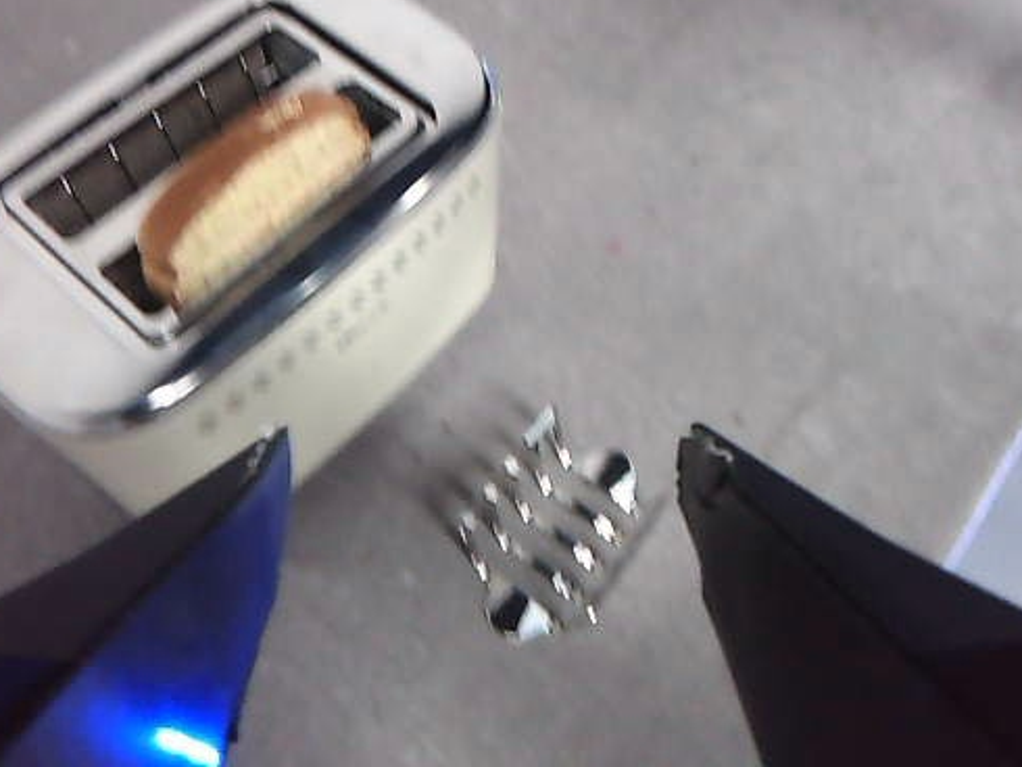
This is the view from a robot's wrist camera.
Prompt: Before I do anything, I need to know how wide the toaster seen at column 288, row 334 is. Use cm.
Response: ~25.3 cm

